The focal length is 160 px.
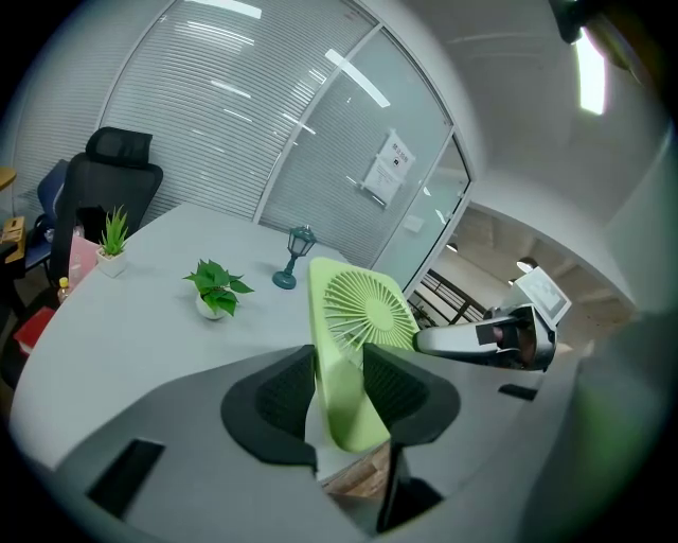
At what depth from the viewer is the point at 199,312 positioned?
0.798ft

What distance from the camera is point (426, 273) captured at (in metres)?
2.17

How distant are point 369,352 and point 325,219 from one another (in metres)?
1.05

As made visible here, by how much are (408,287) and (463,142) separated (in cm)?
199.9

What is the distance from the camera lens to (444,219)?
1891 millimetres

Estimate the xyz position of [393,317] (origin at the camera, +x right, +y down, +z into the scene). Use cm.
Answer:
(5.6, 4.8, 15.2)

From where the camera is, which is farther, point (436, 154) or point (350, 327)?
point (436, 154)

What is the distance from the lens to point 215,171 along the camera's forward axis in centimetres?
61.0

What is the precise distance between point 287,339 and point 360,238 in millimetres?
1114

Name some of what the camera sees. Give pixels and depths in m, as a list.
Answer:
- fan (360, 319): 0.136 m

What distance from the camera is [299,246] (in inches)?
16.52

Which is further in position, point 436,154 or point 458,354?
point 436,154

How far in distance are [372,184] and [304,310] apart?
3.389 feet

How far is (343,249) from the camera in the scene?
1285mm

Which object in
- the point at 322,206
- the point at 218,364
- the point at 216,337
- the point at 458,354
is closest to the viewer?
the point at 458,354

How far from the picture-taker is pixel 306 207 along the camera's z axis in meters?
0.96

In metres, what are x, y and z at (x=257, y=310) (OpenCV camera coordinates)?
(-0.180, 0.093, 0.336)

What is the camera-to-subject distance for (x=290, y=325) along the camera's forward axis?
1.146 ft
